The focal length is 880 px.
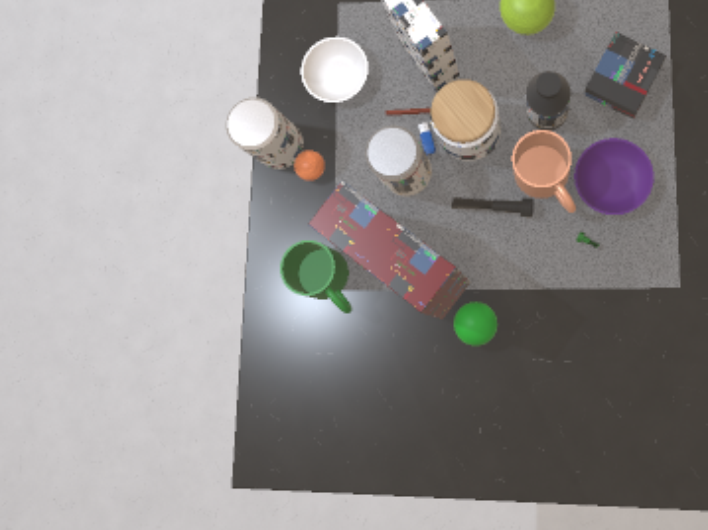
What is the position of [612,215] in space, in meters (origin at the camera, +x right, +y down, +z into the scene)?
(0.330, -0.063, 1.094)

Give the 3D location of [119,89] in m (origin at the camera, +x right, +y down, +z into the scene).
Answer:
(-0.566, -0.428, 2.188)

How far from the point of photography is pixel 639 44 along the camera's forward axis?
42.25 inches

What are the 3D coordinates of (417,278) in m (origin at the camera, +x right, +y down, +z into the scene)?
(0.067, 0.015, 0.931)

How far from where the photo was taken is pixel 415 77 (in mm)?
1166

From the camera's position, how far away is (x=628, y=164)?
1.091 meters

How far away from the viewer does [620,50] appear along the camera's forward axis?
107.8cm

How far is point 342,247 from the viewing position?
951mm

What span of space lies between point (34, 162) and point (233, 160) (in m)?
0.496

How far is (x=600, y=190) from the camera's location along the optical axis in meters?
1.097

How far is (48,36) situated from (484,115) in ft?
5.110

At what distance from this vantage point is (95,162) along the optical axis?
2181 mm

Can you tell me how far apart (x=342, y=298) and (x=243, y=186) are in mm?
1023

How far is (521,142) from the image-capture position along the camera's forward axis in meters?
1.058

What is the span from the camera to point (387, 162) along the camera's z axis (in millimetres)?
1037

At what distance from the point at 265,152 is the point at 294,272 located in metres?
0.161
